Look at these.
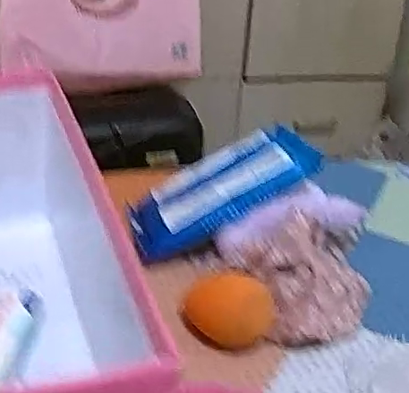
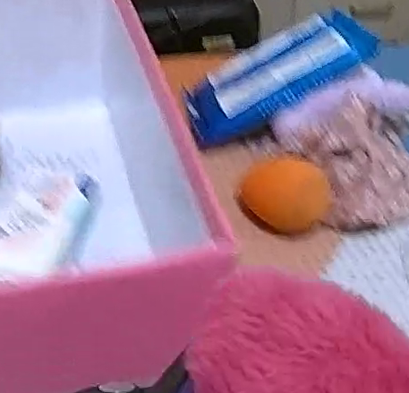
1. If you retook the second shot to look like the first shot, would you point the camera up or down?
up
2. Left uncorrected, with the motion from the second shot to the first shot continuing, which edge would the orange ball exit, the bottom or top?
bottom
